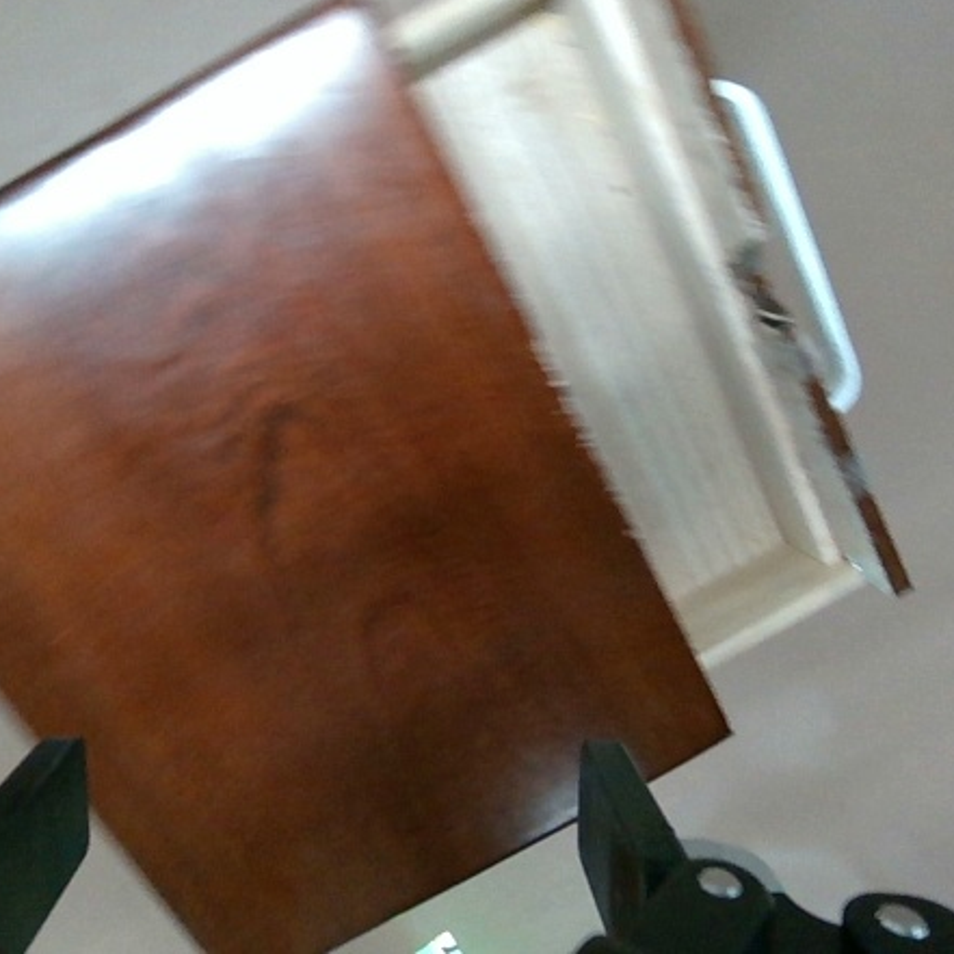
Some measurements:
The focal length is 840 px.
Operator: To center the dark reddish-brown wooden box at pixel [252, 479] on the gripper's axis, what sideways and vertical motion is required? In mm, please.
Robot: left 42 millimeters, then up 35 millimeters
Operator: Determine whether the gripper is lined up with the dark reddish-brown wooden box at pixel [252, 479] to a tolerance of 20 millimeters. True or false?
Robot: false
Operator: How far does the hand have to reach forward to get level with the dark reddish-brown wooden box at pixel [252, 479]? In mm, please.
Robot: approx. 162 millimeters
